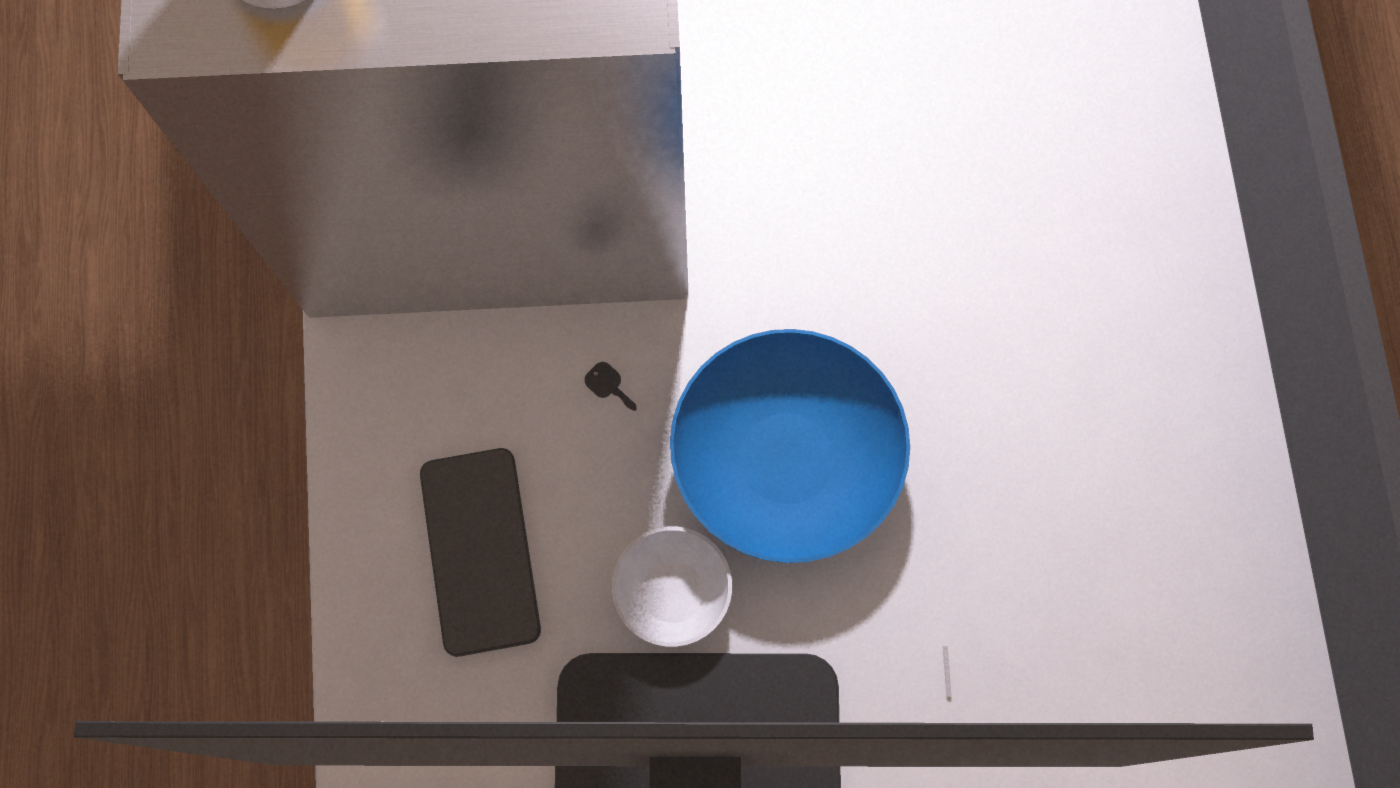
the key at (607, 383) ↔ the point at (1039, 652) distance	0.41 metres
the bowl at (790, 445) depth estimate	1.28 metres
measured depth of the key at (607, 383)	1.29 metres
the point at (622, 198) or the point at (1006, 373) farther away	The point at (1006, 373)
